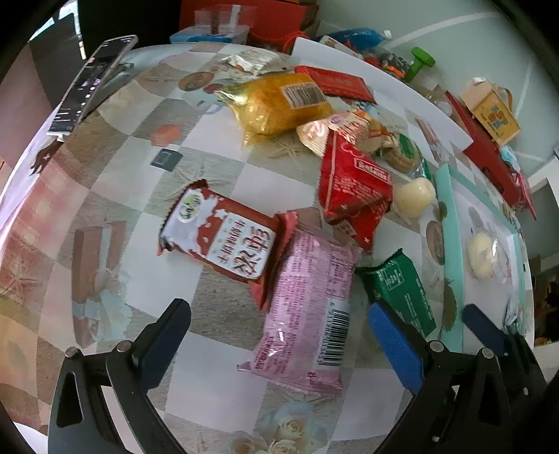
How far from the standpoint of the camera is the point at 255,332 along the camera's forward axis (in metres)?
0.127

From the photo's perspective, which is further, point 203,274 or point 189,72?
point 189,72

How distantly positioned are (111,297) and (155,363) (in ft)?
0.272

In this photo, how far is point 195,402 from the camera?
102mm

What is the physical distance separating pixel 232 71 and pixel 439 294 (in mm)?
352

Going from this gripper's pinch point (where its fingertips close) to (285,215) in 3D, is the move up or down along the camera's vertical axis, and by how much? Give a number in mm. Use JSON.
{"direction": "up", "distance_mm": 50}

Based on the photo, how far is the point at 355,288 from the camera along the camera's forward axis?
151 mm

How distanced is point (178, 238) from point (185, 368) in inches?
3.26

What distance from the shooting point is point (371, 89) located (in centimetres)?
25.5

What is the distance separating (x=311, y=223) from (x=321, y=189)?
0.161 feet

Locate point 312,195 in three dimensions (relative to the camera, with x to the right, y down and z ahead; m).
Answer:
(0.027, -0.036, 0.168)

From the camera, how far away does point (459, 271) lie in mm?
150

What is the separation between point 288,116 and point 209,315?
16.1 centimetres

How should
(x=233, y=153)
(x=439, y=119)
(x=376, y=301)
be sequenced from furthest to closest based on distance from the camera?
(x=439, y=119), (x=233, y=153), (x=376, y=301)

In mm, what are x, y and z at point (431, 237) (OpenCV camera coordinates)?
(163, -3, 188)

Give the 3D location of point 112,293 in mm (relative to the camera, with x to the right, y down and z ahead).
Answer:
(-115, 37, 113)

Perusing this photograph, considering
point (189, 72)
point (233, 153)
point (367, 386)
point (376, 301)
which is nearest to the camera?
point (376, 301)

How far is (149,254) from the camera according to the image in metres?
0.128

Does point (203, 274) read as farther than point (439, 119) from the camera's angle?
No

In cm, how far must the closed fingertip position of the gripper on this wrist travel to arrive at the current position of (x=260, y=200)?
7.0

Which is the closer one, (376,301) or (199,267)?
(376,301)

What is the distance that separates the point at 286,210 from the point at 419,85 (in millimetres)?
669

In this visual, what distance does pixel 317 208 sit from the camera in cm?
16.5

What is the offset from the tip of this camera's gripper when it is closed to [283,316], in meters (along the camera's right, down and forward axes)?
(0.003, 0.004, -0.025)

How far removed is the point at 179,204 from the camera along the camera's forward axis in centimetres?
11.7

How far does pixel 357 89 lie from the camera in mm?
232

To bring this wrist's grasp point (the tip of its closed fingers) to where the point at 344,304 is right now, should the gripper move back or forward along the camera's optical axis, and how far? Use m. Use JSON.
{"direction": "back", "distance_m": 0.020}
